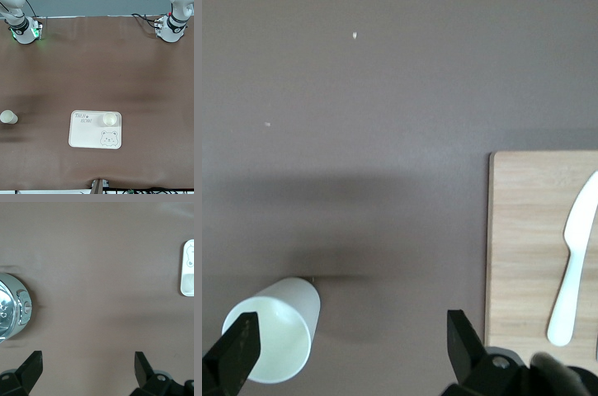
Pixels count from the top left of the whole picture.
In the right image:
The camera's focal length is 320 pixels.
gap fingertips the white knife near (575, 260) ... 25 centimetres
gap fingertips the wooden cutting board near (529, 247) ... 22 centimetres
